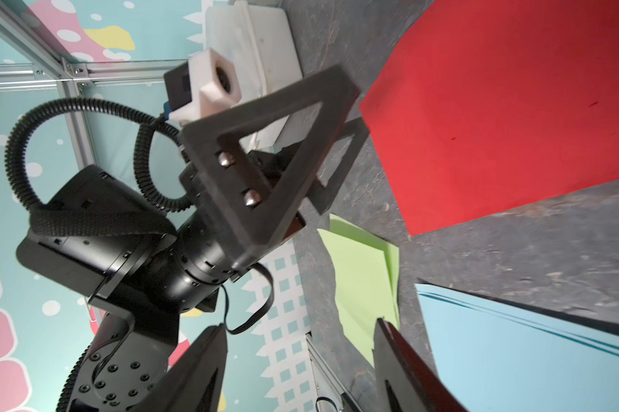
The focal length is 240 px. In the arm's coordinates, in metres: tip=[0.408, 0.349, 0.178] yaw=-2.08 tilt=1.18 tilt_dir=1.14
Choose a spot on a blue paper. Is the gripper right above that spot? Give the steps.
Blue paper: pixel (530, 369)
Going straight down, the gripper lands at: (543, 241)
Gap right in the picture ≈ 0.030 m (measured parallel to the ground, though from here the point appears left of the landing spot)
Gap up in the picture ≈ -0.083 m
Picture right, in the arm's axes = (cos(yaw), sin(yaw)) = (cos(-2.08), sin(-2.08)) = (-0.487, -0.873)
Picture up, in the arm's axes = (-sin(yaw), cos(yaw)) = (0.873, -0.487)
Move = gap right × picture right + gap up × picture up = 0.030 × (-0.487, -0.873) + (-0.083) × (0.873, -0.487) = (-0.087, 0.014) m
Target = tip + move = (0.408, 0.349) + (-0.087, 0.014) = (0.321, 0.363) m
Length of the move = √((-0.087)² + 0.014²) = 0.088 m
Lined up (within 0.02 m)? 0.088 ≥ 0.02, so no
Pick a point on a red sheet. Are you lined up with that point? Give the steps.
Red sheet: pixel (502, 106)
Going straight down, the gripper lands at: (543, 241)
Gap right in the picture ≈ -0.049 m
Gap up in the picture ≈ 0.067 m
Picture right, in the arm's axes = (cos(yaw), sin(yaw)) = (cos(-2.08), sin(-2.08)) = (-0.487, -0.873)
Picture up, in the arm's axes = (-sin(yaw), cos(yaw)) = (0.873, -0.487)
Move = gap right × picture right + gap up × picture up = -0.049 × (-0.487, -0.873) + 0.067 × (0.873, -0.487) = (0.082, 0.010) m
Target = tip + move = (0.408, 0.349) + (0.082, 0.010) = (0.490, 0.359) m
Length of the move = √(0.082² + 0.010²) = 0.083 m
Lined up (within 0.02 m)? 0.083 ≥ 0.02, so no
